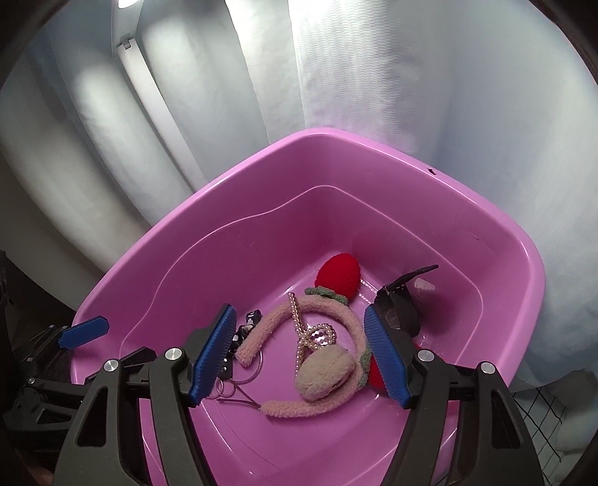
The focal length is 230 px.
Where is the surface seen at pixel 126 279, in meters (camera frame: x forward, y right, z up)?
(0.175, -0.168, -0.025)

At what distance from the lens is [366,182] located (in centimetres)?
20.4

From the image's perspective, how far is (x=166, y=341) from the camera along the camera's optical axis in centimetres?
24.3

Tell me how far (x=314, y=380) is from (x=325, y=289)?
0.113 metres

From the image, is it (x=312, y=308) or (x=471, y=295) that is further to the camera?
(x=312, y=308)

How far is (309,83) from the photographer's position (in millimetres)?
172

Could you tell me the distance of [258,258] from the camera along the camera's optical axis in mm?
272

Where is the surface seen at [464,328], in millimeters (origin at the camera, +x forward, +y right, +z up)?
(153, 141, -64)

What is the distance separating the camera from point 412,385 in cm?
6.2

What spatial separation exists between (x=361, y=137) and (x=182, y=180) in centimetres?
32.4

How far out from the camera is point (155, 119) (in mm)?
245

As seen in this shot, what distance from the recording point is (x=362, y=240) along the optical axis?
26.7 centimetres

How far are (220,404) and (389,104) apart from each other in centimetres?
37.8

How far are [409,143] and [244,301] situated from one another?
26.6 centimetres

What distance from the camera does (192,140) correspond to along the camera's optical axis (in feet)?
1.005

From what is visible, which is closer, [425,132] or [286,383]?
[425,132]

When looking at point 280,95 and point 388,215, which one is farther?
point 280,95
